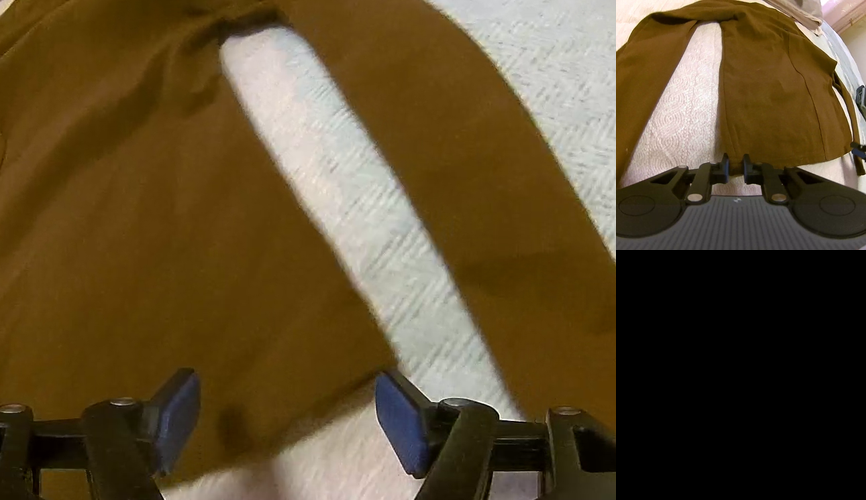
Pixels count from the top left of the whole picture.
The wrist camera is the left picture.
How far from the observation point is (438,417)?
0.095 metres

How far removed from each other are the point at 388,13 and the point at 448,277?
0.165m

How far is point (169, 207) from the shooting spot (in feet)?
0.843

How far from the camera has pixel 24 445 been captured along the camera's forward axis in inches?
2.79

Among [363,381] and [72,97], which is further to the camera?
[72,97]

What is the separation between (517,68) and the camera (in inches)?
9.56

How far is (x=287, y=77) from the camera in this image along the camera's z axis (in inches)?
11.07

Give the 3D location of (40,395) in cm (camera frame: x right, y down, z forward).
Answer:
(-12.9, 7.1, 21.2)

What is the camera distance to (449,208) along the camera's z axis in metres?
0.210

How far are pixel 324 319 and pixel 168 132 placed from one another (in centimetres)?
15.7

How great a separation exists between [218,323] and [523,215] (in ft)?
0.451

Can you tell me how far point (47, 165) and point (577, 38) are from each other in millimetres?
340

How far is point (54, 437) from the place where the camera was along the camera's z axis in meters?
0.078

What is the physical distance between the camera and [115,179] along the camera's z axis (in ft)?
0.907

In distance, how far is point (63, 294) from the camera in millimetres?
240

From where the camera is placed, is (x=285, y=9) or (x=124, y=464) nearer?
(x=124, y=464)

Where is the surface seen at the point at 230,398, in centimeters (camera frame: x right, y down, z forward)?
(-3.0, 5.9, 19.3)

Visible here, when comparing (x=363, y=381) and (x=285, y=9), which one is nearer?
(x=363, y=381)

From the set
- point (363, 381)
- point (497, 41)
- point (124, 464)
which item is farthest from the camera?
point (497, 41)

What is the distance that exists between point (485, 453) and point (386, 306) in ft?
0.417

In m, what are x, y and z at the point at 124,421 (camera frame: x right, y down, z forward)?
(-0.034, 0.032, 0.086)

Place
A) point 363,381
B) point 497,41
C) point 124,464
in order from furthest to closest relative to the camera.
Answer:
1. point 497,41
2. point 363,381
3. point 124,464

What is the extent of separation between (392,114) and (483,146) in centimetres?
4.9
